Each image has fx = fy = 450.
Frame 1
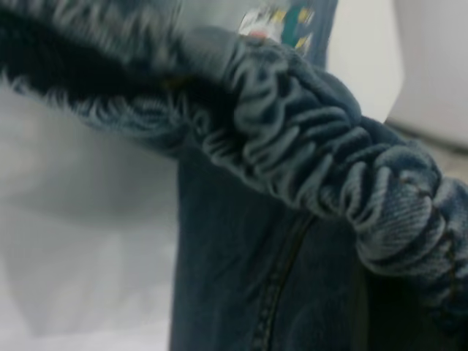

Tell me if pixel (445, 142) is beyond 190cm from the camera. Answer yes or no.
No.
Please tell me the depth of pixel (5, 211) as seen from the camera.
Around 28.9cm.
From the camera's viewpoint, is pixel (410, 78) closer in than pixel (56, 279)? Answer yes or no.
No.
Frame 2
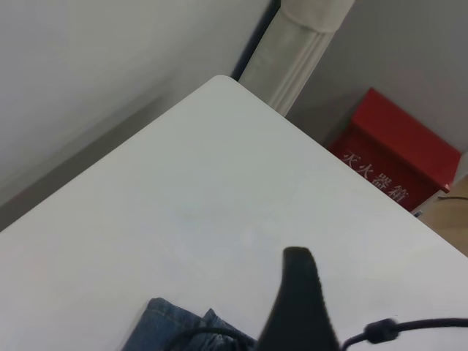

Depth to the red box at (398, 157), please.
Around 141.9cm.
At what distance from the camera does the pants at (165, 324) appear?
Around 50.2cm.
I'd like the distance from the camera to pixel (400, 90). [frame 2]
Around 148.8cm.
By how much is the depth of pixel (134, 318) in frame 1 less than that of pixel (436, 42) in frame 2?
87.8cm.
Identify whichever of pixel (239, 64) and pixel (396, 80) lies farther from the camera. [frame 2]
Pixel (396, 80).
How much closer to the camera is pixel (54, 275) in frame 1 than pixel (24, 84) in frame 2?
12.8cm.
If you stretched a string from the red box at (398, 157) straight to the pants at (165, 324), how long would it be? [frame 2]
Around 111.2cm.
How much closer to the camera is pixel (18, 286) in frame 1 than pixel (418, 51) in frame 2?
105.1cm.
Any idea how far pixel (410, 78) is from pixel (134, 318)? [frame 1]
Around 74.9cm.
